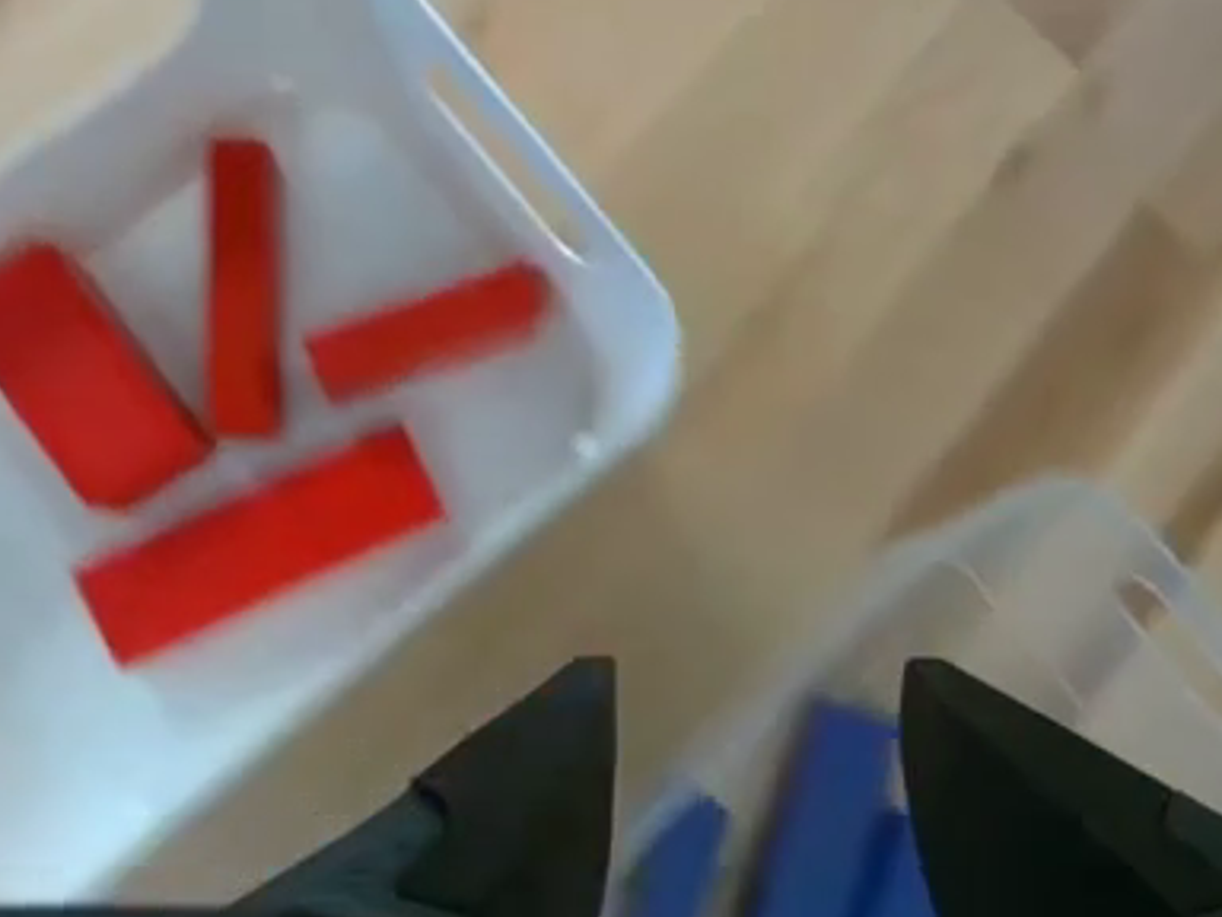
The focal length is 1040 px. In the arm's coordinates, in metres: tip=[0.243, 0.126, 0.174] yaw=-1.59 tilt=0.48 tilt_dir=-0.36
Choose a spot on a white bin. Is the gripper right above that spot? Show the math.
White bin: pixel (609, 364)
Where the gripper would land: (608, 665)
Offset right in the picture: about -0.001 m
Offset up in the picture: about 0.088 m
Picture right, in the arm's axes = (cos(yaw), sin(yaw)) = (cos(-1.59), sin(-1.59)) = (-0.019, -1.000)
Picture up, in the arm's axes = (-sin(yaw), cos(yaw)) = (1.000, -0.019)
Move = offset right * picture right + offset up * picture up = -0.001 * (-0.019, -1.000) + 0.088 * (1.000, -0.019) = (0.088, -0.001) m
Target = tip + move = (0.243, 0.126) + (0.088, -0.001) = (0.331, 0.125) m
Length of the move = sqrt(0.088^2 + (-0.001)^2) = 0.088 m
Lined up (within 0.02 m)? 0.088 >= 0.02, so no
